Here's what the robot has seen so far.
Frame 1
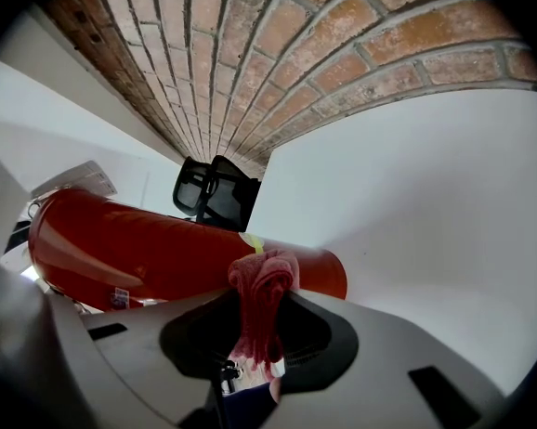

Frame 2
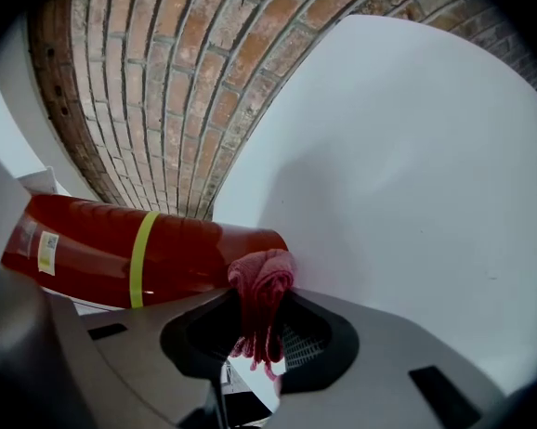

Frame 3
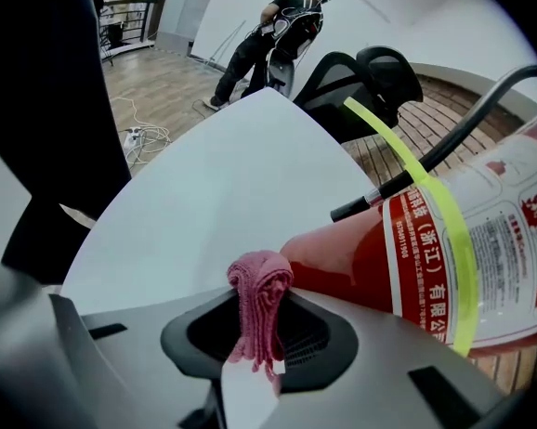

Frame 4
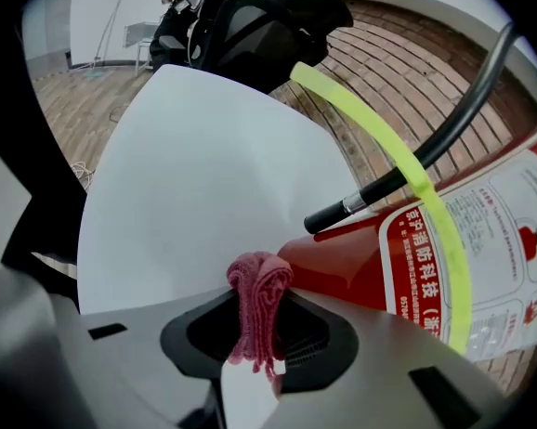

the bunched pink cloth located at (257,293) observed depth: 8cm
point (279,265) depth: 9cm
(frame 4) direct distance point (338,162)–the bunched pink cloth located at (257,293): 47cm
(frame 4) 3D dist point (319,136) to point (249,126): 29cm
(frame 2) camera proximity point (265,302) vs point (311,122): point (265,302)
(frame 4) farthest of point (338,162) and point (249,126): point (338,162)
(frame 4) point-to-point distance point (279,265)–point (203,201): 10cm
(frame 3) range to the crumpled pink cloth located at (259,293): 8cm
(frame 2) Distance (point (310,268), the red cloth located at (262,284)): 6cm
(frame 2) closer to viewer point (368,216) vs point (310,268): point (368,216)
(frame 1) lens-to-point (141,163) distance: 184cm
